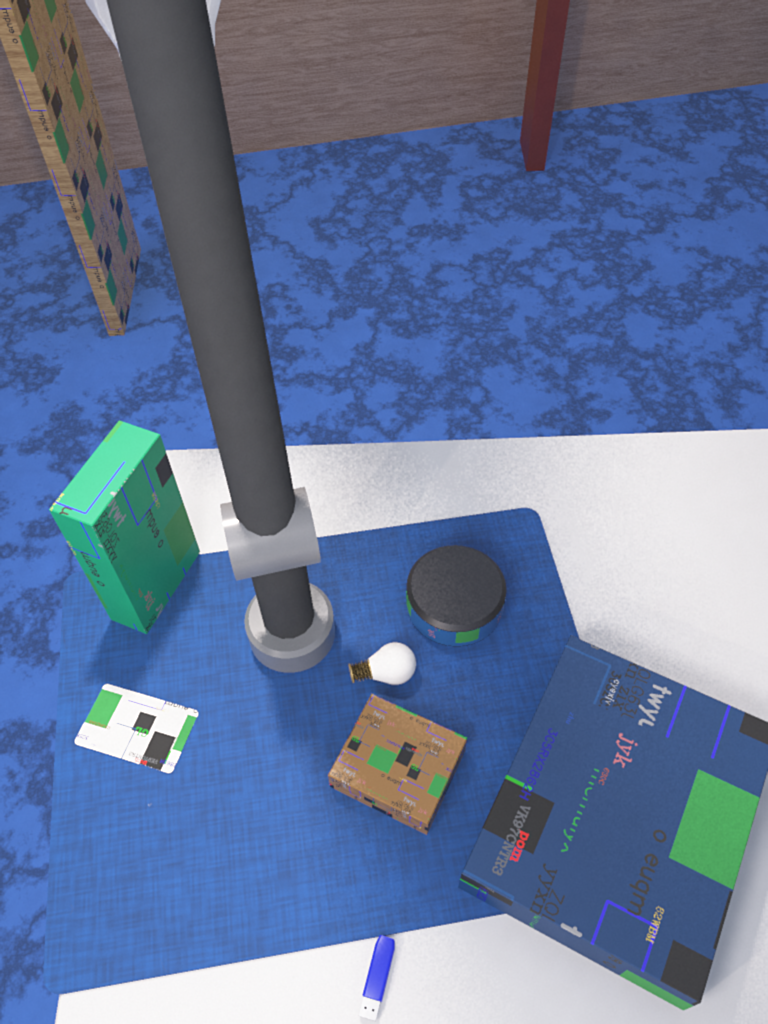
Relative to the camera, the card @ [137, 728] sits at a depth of 718 mm.
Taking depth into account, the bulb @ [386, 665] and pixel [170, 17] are 482 mm apart.
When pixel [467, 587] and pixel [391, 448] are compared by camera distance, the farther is pixel [391, 448].
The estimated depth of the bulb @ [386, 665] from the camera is 714 mm.
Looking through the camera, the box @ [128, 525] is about 678 mm away.
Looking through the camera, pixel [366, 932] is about 629 mm away.
